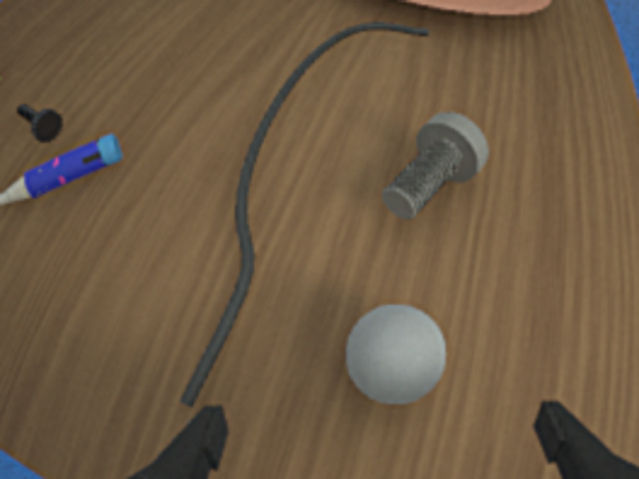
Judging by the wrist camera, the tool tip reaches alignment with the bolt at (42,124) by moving up.
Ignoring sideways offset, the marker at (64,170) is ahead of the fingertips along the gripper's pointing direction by 0.13 meters.
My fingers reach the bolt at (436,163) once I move 0.03 meters to the right, 0.05 meters up and 0.12 meters forward.
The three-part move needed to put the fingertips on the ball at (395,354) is 0.01 meters to the right, 0.00 meters up and 0.03 meters forward.
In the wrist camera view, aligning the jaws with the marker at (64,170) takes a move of 0.18 meters to the left and 0.06 meters up.
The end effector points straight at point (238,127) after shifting 0.08 meters to the left and 0.06 meters up.
